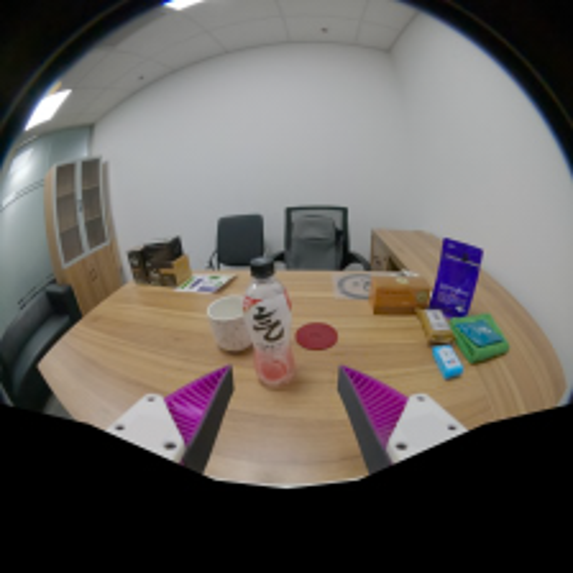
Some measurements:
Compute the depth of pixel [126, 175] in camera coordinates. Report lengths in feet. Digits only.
5.7
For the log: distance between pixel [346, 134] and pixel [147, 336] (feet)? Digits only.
6.0
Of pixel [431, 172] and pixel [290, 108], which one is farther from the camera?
pixel [290, 108]
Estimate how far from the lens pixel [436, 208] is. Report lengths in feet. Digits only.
3.9
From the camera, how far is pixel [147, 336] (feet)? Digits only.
1.5
